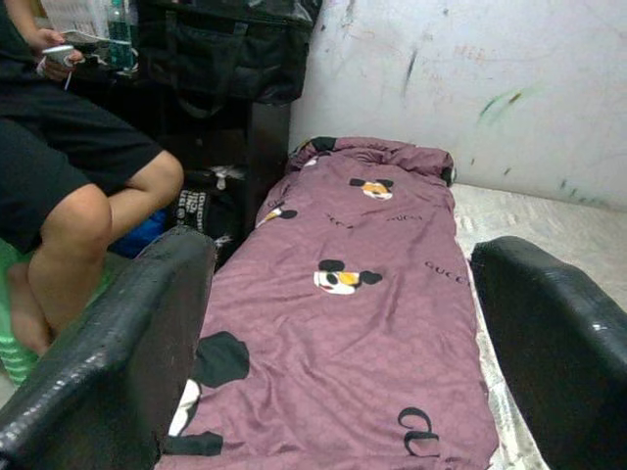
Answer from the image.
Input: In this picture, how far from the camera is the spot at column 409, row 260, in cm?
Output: 82.1 cm
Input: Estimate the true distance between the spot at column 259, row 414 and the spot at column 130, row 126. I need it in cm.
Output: 77.1 cm
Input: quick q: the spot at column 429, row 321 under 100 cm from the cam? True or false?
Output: true
